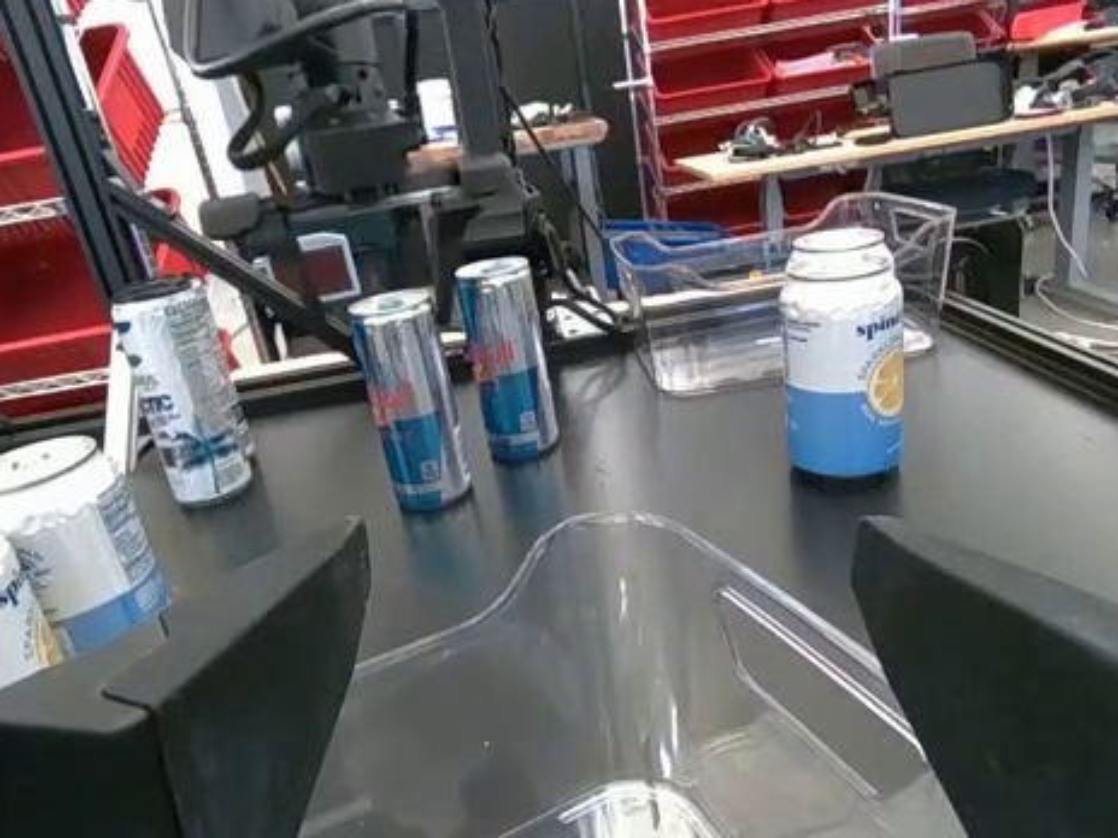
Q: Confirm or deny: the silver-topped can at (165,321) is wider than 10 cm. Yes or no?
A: no
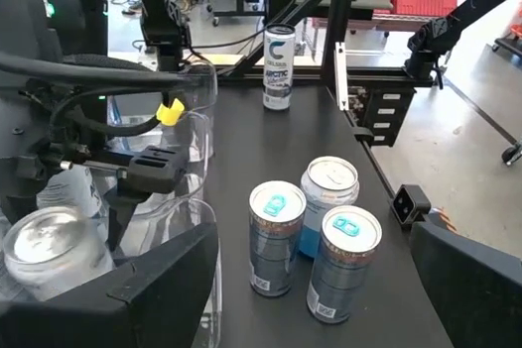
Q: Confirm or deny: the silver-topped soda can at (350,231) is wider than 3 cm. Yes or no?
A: yes
